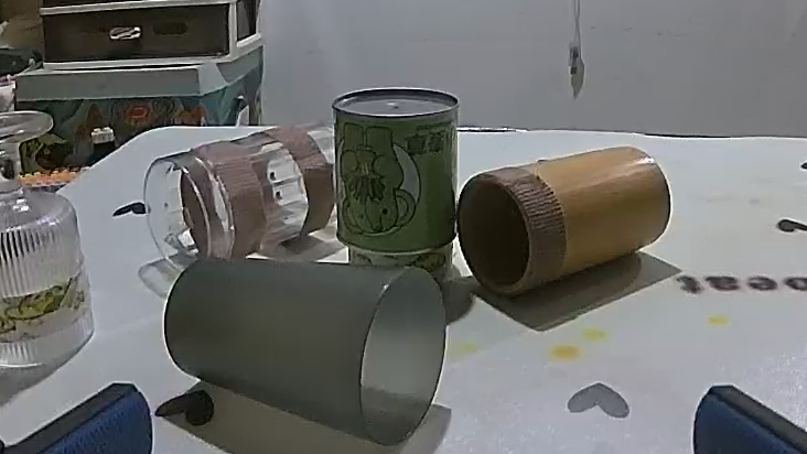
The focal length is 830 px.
How do I get the bamboo cup at [563, 218] to the location of the grey frosted cup at [304, 345]? Answer in camera directions: left/right, up/down, forward/back.
Answer: left by 12.4 cm / down by 4.7 cm / back by 13.1 cm
Taking the green cup at [395, 182] as the fixed target, in which direction, right or left, must the bamboo cup at [563, 218] travel within the frame?
Answer: left
On the screen, which way vertically is the green cup at [395, 182] from the grey frosted cup at [304, 345]? Up or down?
Answer: up
Estimate the width of the bamboo cup at [563, 218]: is it above 4 cm? (yes/no)
Answer: yes
Does the grey frosted cup at [304, 345] measure wider than 10 cm? (yes/no)
Answer: no
